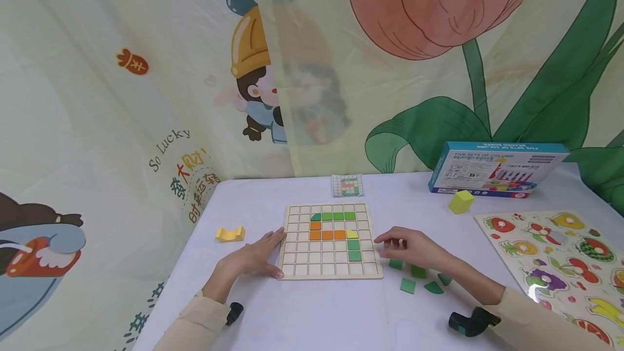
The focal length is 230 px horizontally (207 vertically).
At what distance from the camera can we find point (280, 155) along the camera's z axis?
2.200 feet

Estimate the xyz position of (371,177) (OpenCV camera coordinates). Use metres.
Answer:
(0.175, 0.005, 0.685)

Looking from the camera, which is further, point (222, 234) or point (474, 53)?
point (222, 234)

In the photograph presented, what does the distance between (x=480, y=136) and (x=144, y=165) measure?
2.691ft

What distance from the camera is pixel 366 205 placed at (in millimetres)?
607

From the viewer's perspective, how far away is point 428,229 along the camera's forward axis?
0.535 metres

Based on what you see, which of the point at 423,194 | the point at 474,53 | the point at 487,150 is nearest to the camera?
the point at 474,53

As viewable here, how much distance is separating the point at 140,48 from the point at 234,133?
27.5 cm

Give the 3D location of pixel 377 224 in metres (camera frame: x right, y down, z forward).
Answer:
(0.154, 0.131, 0.554)

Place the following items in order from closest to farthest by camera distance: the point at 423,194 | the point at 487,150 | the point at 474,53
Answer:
the point at 474,53 → the point at 487,150 → the point at 423,194

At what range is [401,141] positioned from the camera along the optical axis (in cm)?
60.4

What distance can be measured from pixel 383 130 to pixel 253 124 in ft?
1.102

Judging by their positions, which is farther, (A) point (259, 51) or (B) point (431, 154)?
(B) point (431, 154)

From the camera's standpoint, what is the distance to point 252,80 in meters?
0.520

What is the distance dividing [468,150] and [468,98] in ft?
0.417

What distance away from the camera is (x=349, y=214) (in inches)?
23.25

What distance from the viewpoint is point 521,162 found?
49.6 cm

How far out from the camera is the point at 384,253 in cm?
45.5

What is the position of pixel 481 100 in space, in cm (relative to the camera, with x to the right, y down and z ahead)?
(37.2, -18.5, 50.8)

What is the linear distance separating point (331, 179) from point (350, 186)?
0.066 meters

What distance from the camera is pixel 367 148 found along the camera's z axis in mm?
629

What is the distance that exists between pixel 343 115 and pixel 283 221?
0.332 meters
